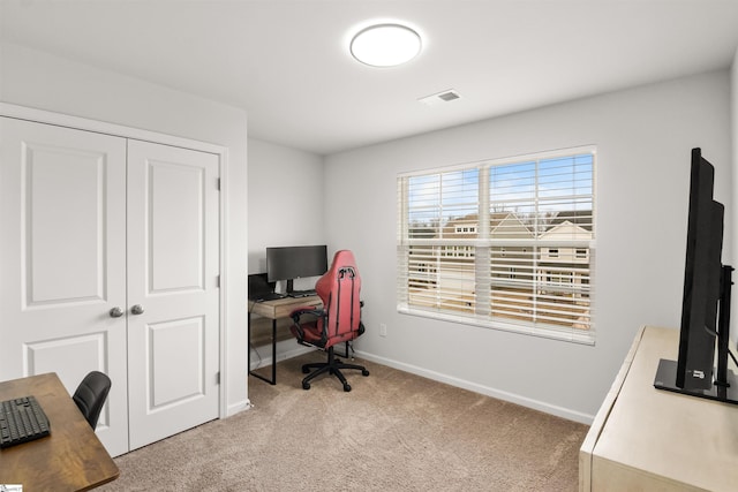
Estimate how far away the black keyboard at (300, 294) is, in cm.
397.1
